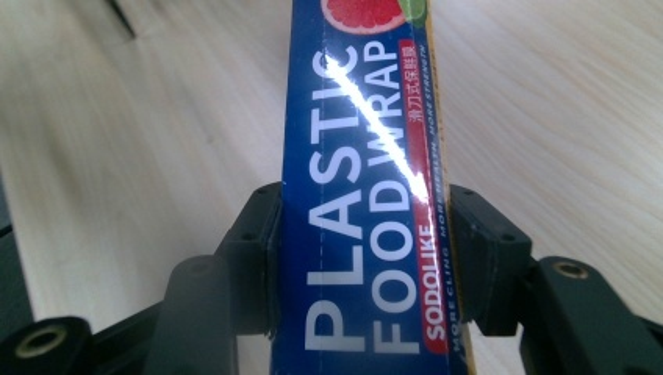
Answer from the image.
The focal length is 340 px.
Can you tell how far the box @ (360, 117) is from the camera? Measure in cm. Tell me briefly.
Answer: Close to 8.6 cm.
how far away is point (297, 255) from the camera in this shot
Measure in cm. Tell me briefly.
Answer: About 7.7 cm from the camera.
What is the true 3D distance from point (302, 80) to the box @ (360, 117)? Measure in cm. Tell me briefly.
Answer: 2.0 cm
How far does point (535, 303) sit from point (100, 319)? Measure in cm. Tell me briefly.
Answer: It comes to 24.0 cm.
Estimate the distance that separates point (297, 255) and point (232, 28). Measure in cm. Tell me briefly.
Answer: Just about 28.8 cm.
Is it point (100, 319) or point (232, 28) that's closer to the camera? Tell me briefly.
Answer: That would be point (100, 319).
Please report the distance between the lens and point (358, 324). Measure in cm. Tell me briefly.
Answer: Looks like 6.9 cm.
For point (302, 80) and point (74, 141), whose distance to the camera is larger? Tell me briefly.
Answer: Point (74, 141) is further away.
